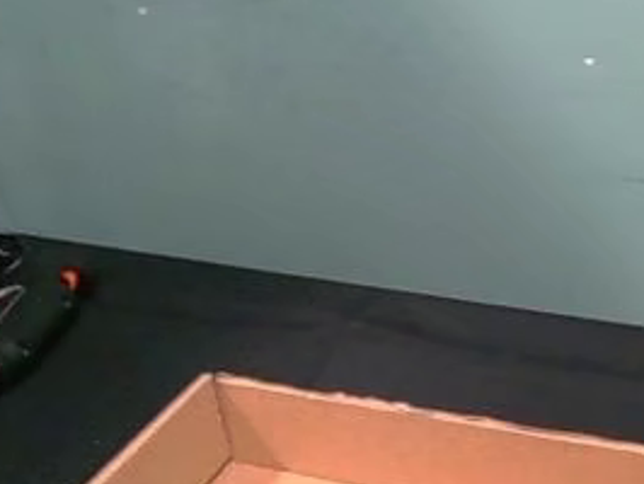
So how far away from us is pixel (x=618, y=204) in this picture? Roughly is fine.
around 70 cm
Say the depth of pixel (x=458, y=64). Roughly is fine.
around 72 cm
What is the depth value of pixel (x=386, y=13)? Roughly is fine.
around 73 cm
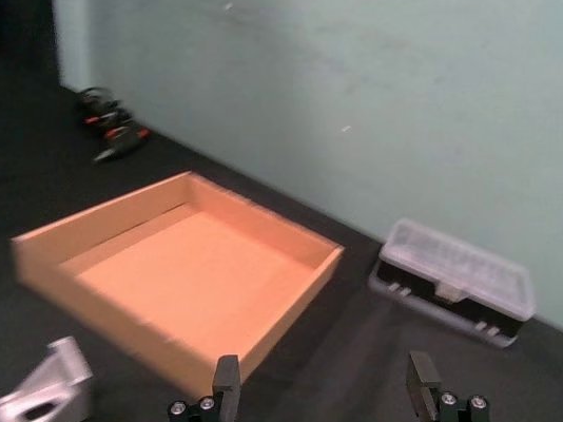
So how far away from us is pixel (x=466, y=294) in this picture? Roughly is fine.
around 40 cm
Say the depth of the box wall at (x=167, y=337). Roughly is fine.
around 27 cm
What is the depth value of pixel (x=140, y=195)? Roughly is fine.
around 42 cm
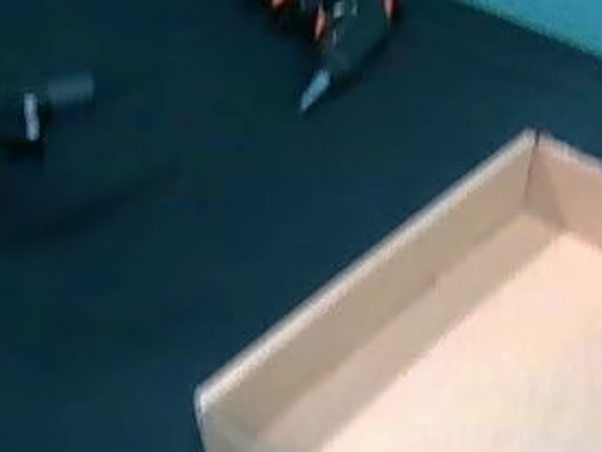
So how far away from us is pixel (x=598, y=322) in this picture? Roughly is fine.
around 36 cm
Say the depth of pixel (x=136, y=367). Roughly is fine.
around 35 cm
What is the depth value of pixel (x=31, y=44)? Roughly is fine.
around 54 cm
